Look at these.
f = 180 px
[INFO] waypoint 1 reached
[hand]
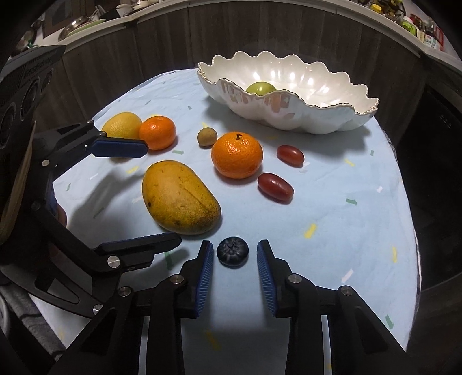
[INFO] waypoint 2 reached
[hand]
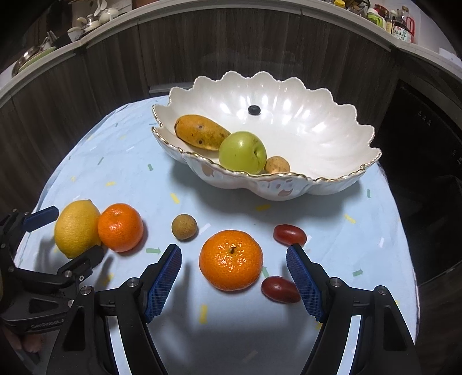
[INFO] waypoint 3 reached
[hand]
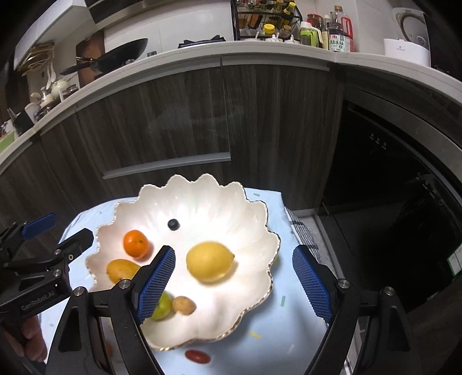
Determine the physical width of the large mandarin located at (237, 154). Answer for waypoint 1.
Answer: 0.047 meters
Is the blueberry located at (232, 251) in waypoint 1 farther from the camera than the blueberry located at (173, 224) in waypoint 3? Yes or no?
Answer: no
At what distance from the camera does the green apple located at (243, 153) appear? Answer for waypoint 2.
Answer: 0.159 meters
